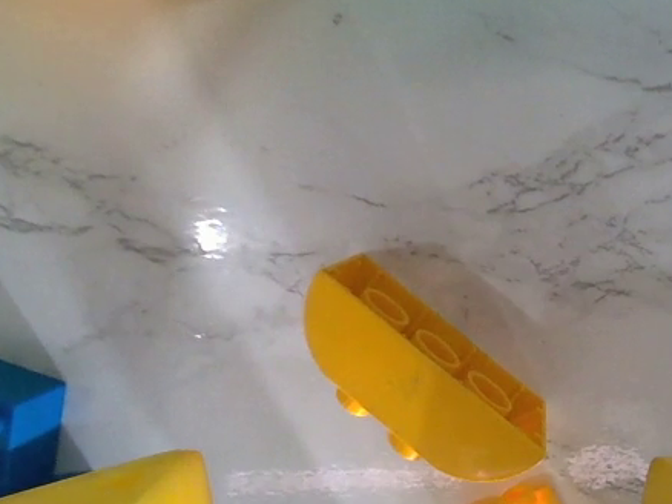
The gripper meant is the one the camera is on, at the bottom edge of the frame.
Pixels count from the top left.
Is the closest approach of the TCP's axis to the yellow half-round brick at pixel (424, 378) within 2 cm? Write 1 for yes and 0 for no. 1
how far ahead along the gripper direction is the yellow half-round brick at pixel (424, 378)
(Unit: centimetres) 3.9 cm
